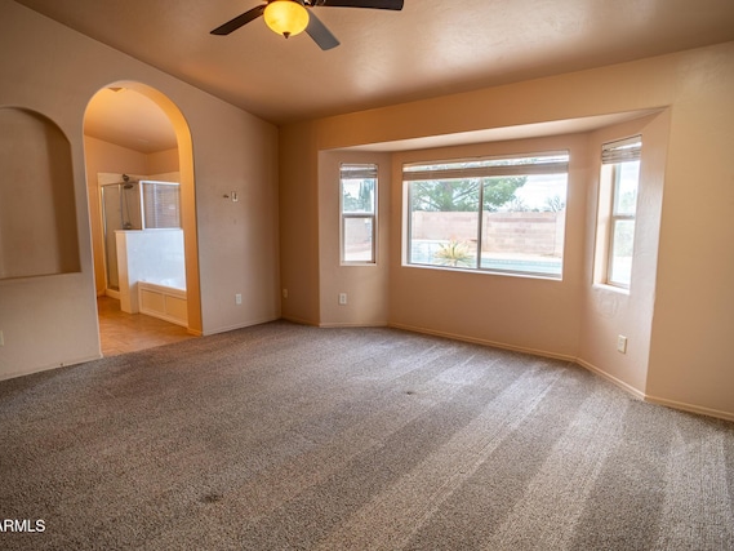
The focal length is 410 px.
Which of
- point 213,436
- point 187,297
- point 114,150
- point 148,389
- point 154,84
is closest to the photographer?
point 213,436

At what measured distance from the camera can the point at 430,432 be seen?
265cm

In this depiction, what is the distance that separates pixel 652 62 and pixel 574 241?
1.54 metres

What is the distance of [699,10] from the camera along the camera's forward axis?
2.40 metres

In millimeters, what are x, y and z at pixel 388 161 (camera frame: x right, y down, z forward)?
(263, -1372, 4985)

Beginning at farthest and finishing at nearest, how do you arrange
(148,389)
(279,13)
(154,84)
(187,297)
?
(187,297), (154,84), (148,389), (279,13)

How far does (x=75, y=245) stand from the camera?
382 cm

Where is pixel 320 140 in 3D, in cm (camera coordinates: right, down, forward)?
(-56, -162, 493)

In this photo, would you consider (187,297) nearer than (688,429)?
No

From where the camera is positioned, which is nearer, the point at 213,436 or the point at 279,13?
the point at 279,13

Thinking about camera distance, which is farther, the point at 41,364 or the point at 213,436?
the point at 41,364

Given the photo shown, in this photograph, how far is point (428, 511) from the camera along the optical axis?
6.39 feet

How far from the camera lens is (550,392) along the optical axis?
326 centimetres

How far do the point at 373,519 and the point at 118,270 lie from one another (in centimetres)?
639

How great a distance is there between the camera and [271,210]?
214 inches

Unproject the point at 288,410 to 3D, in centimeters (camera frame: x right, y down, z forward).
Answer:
(-56, 97, 295)

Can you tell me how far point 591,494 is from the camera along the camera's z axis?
6.82 feet

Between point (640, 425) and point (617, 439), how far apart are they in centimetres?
32

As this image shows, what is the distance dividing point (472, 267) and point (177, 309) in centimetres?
376

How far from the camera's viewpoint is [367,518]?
6.25 ft

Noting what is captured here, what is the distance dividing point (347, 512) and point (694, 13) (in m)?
3.36

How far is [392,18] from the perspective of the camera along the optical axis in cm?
287

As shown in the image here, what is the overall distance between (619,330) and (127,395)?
3.98 m
